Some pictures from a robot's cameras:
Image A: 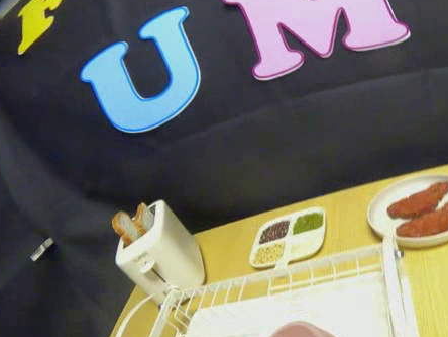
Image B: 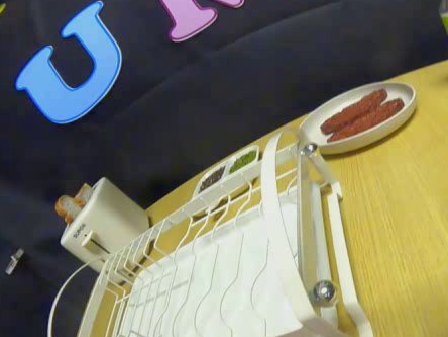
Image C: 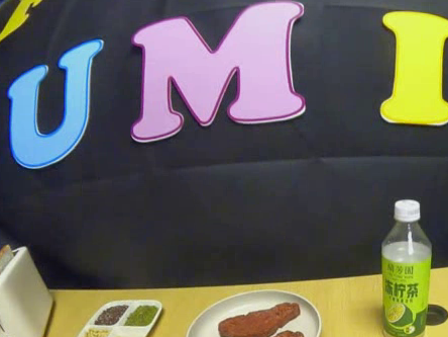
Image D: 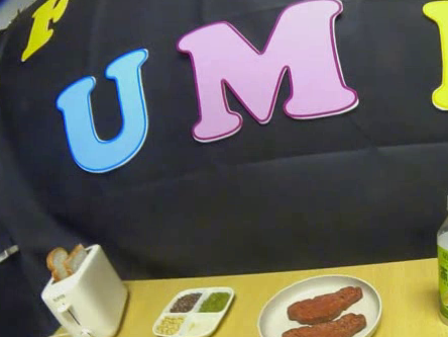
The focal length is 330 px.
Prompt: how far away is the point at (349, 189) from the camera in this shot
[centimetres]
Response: It's about 64.0cm away.

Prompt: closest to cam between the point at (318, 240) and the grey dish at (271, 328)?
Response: Looks like the grey dish at (271, 328).

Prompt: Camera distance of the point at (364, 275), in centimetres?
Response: Its depth is about 52.7cm.

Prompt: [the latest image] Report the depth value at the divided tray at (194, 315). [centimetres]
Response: The camera is 56.4cm from the divided tray at (194, 315).

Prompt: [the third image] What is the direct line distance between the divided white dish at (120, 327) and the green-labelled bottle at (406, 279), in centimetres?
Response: I'd say 46.8cm.

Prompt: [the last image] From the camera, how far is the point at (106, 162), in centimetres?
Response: 83.5cm or so.

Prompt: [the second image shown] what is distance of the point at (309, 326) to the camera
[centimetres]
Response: Its depth is about 14.7cm.

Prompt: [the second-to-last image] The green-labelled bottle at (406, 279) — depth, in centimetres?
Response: The camera is 30.1cm from the green-labelled bottle at (406, 279).

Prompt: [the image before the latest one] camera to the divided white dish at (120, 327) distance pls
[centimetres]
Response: Approximately 49.6cm.

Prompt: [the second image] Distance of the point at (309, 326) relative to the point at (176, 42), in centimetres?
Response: Roughly 72.4cm.

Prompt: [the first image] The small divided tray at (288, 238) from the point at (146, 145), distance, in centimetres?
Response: approx 47.0cm

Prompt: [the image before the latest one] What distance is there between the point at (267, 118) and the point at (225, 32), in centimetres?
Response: It's about 23.8cm.

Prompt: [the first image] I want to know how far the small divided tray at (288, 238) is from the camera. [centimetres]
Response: Around 60.3cm.

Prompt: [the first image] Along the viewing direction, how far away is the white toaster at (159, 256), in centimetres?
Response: 57.6cm from the camera.

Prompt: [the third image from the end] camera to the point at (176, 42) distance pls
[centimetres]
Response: It's 70.7cm away.

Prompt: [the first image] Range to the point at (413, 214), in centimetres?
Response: 48.6cm.

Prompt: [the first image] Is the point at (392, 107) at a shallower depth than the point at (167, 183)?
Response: yes

